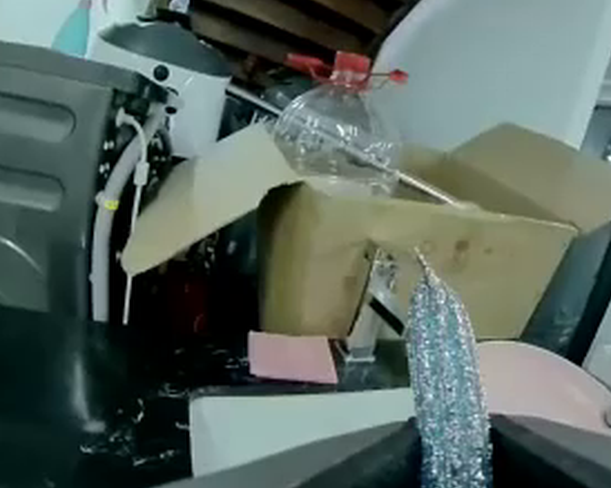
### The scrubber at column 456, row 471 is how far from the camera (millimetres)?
74 mm

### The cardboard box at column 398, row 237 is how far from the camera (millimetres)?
471 mm

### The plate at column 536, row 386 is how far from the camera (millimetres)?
288 mm

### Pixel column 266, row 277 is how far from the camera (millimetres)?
579 mm

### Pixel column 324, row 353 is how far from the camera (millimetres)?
462 mm

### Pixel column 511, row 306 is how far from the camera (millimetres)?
578 mm

